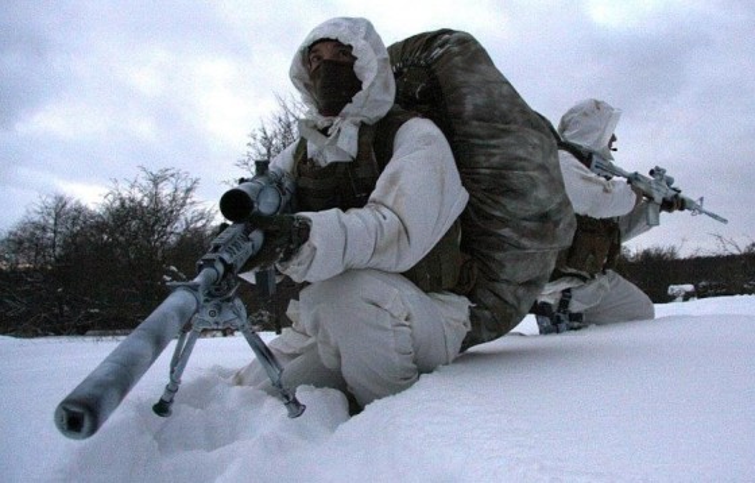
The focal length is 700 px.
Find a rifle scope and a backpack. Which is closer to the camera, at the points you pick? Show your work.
Rifle scope: pixel (256, 197), depth ≈ 140.6 cm
Backpack: pixel (491, 173), depth ≈ 179.6 cm
Compare the depths: 140.6 < 179.6
Closer to the camera: rifle scope
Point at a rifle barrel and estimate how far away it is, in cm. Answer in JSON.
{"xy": [123, 367], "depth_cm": 89.2}
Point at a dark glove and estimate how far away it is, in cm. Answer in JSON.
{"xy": [279, 238], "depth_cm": 132.8}
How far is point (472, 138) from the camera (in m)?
1.82
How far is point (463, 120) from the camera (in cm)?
183.7
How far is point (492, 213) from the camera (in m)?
1.79
